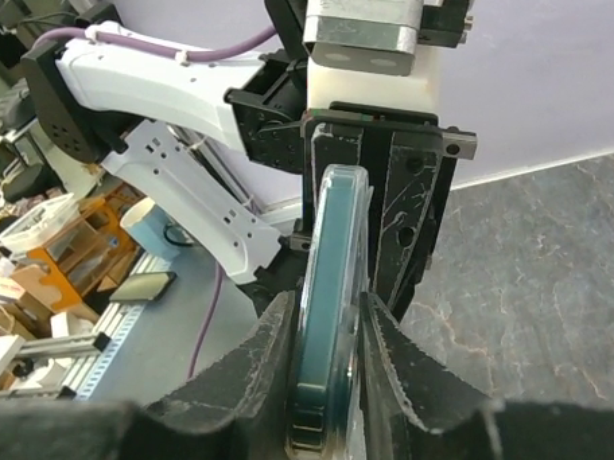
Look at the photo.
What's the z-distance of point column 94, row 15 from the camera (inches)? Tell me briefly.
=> Maybe 17.9 inches.
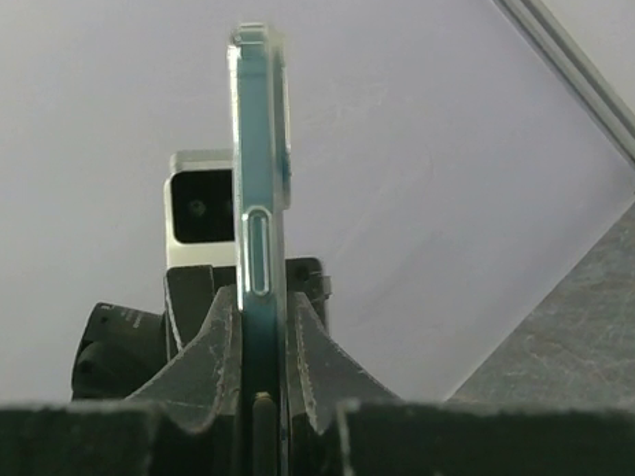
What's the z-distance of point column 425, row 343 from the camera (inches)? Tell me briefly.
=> Maybe 28.7 inches.
